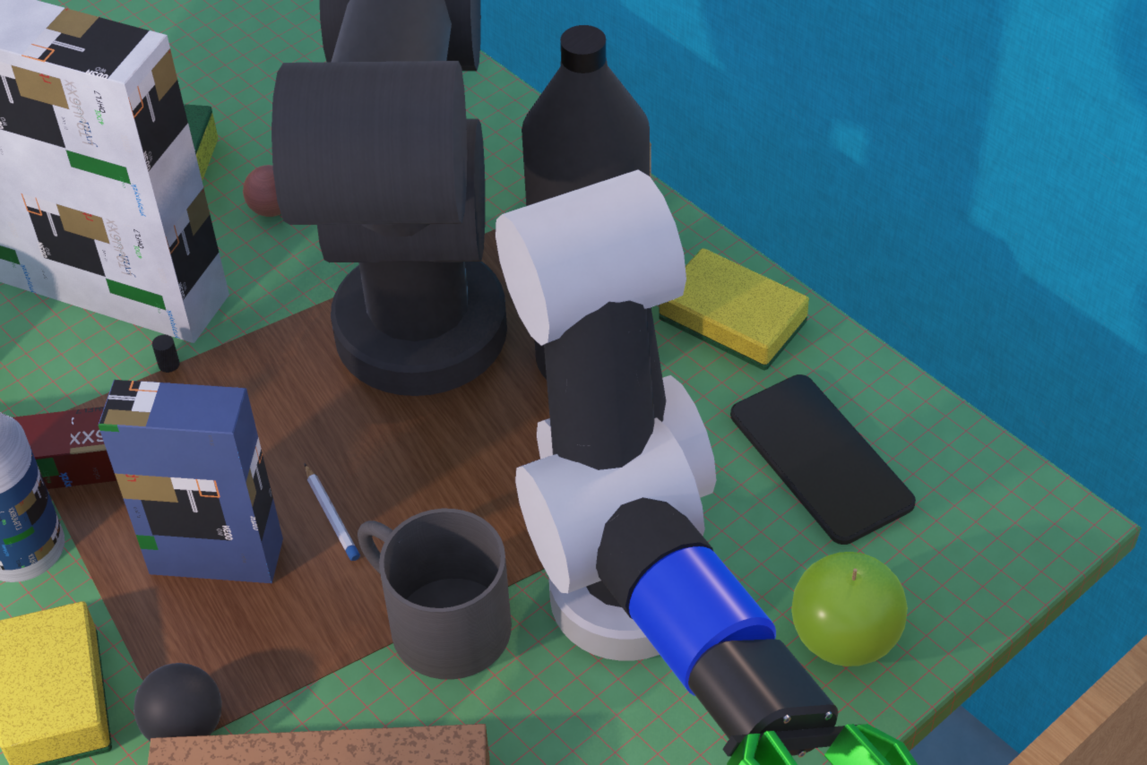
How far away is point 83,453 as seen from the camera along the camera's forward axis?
1.37 metres

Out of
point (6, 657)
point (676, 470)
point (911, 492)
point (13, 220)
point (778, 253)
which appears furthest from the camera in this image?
point (778, 253)

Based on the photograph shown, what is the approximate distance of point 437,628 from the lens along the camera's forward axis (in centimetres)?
123.6

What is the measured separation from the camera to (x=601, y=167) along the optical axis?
1267 mm

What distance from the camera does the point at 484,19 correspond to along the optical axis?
2.09 m

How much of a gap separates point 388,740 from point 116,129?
47.1 cm

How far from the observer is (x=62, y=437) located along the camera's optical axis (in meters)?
1.38

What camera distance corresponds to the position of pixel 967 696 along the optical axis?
4.241 ft

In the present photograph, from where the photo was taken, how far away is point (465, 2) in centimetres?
139.6

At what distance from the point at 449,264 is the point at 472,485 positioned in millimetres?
164

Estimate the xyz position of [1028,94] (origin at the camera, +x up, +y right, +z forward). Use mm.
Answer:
(228, 360, 1497)

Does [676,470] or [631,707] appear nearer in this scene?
[676,470]

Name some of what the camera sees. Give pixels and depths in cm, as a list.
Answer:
- sponge (737, 309): 146.2 cm
- box (193, 479): 125.3 cm

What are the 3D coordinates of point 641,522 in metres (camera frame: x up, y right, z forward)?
(-0.081, 0.039, 1.089)

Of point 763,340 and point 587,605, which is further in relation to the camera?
point 763,340

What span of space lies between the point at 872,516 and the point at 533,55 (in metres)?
0.87

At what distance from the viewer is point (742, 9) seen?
67.80 inches

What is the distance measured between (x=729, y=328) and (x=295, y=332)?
343mm
